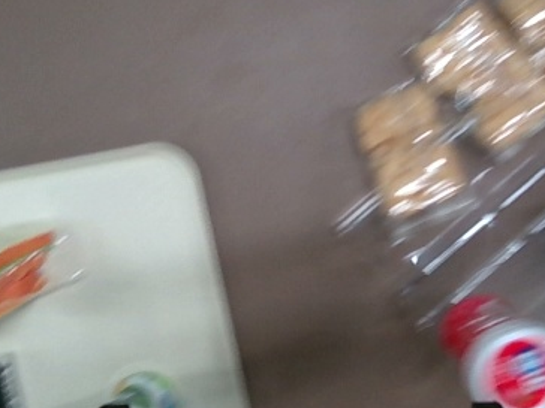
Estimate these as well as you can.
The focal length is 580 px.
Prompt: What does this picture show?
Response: A blurry view of a brown surface with a white tray or board holding a clear packet of something orange on the left, and clear-wrapped tan crackers or biscuits and a red and white container on the right.

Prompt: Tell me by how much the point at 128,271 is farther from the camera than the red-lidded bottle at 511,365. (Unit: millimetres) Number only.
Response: 172

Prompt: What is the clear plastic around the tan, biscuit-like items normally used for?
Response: Packaging and protecting food

